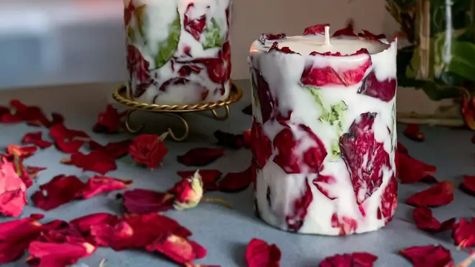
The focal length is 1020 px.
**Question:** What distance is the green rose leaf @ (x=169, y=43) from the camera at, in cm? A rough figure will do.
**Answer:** It's about 75 centimeters away.

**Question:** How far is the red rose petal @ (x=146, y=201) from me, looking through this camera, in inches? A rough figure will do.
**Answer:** About 25 inches from the camera.

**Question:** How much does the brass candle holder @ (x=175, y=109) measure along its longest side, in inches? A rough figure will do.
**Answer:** close to 4 inches

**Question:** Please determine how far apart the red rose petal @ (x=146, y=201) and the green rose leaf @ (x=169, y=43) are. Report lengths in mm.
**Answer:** ~143 millimeters

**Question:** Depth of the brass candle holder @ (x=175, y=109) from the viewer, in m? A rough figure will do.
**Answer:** Looks like 0.74 meters.

